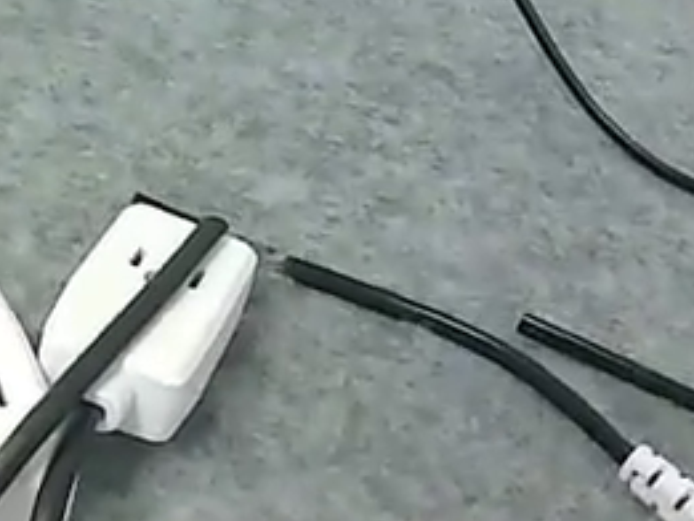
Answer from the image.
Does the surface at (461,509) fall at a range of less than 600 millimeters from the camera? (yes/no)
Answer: yes
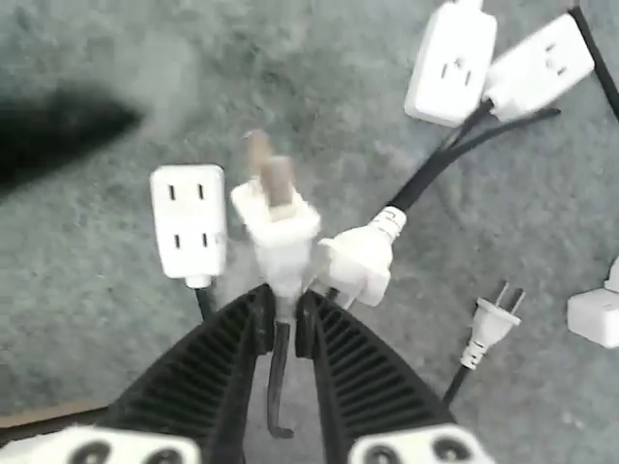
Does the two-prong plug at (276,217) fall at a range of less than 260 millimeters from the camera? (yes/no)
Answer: yes
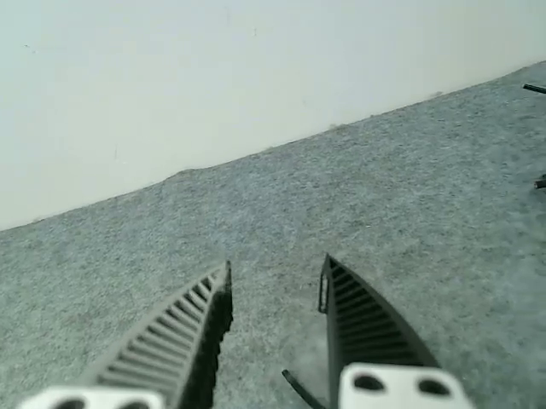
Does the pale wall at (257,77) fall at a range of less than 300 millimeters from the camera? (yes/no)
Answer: no
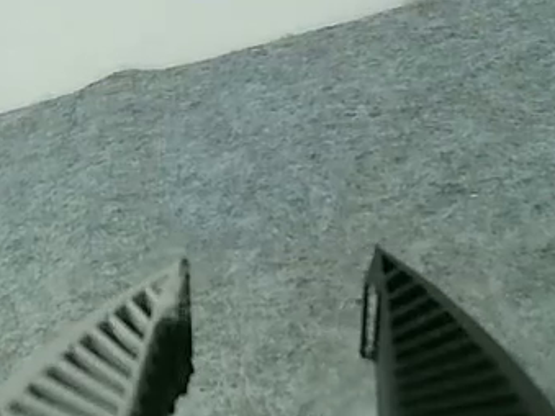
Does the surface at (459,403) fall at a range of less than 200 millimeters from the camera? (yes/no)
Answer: yes
